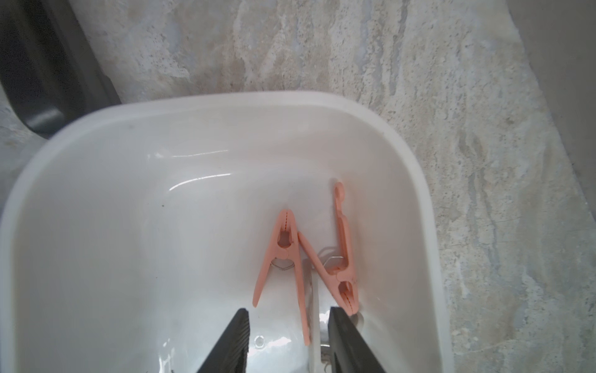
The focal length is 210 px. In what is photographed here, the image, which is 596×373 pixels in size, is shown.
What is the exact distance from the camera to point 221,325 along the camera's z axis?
0.138 metres

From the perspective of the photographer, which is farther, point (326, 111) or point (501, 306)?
point (501, 306)

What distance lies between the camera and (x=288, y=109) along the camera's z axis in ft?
0.291

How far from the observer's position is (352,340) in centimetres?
7.2

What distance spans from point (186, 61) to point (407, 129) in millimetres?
168

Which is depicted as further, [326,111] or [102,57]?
[102,57]

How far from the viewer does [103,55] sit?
14.5cm

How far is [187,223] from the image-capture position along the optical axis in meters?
0.139

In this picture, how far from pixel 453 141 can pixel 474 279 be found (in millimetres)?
97

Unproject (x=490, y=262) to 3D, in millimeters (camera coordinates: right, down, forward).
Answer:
(151, 45, 155)

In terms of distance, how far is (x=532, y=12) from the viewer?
170 millimetres

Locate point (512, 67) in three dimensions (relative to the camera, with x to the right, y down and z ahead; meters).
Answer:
(0.176, -0.096, 0.165)

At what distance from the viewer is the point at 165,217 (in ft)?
0.453

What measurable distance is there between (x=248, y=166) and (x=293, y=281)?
0.078m

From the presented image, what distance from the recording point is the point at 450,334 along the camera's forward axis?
0.494 ft

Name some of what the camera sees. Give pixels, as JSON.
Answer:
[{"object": "white tub", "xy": [226, 102]}]

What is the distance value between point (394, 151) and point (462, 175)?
10.9 cm

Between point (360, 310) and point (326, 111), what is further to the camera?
point (360, 310)
